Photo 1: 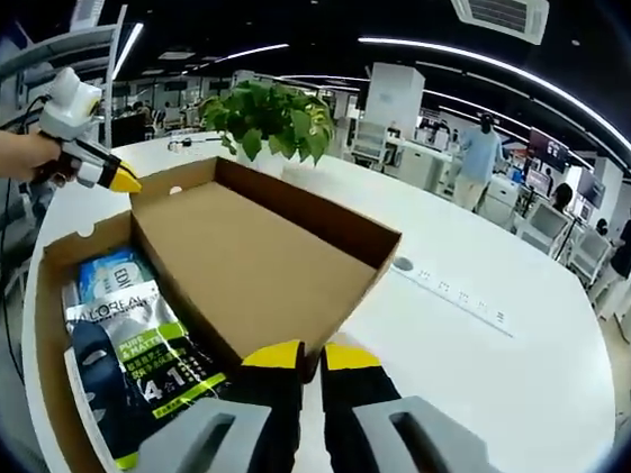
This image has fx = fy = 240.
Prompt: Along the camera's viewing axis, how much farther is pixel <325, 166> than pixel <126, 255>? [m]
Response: about 0.656 metres

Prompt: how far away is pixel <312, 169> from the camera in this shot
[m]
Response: about 0.849 metres

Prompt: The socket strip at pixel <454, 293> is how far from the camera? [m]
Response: about 0.345 metres

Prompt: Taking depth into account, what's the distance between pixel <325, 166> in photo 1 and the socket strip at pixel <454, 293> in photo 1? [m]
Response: about 0.697 metres

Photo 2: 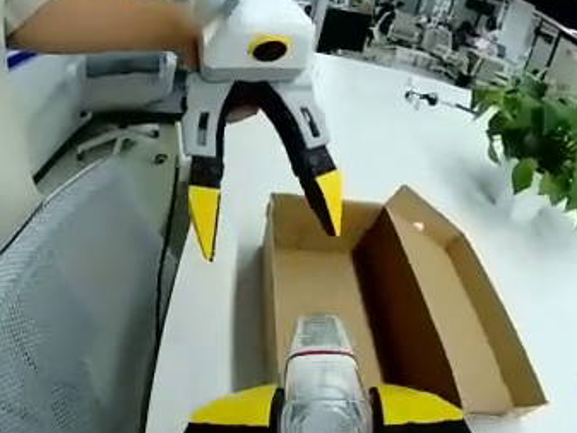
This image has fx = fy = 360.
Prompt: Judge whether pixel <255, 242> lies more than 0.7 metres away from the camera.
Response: no

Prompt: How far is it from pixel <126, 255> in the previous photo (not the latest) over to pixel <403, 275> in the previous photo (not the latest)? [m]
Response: about 0.423 metres

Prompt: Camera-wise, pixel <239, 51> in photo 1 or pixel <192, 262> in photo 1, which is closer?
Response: pixel <192, 262> in photo 1

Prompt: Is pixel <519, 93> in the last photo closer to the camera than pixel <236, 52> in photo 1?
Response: yes

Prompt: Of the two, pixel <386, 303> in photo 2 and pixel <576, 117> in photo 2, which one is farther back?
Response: pixel <576, 117> in photo 2

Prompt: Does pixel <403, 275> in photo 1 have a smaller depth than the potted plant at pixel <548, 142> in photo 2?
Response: yes

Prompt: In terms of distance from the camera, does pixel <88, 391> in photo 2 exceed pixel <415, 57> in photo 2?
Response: no

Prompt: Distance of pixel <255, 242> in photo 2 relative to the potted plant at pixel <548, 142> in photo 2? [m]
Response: about 0.561 metres

